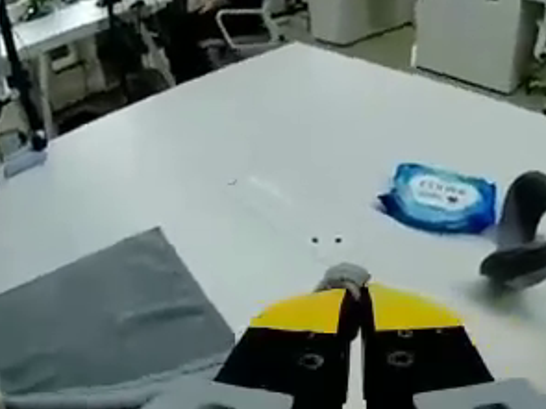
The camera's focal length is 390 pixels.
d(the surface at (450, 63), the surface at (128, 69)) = 230.1 centimetres
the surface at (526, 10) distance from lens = 186.6 centimetres
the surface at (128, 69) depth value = 250.0 centimetres
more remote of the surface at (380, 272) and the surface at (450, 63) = the surface at (450, 63)
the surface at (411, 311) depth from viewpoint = 9.8 centimetres
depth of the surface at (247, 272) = 53.3 centimetres
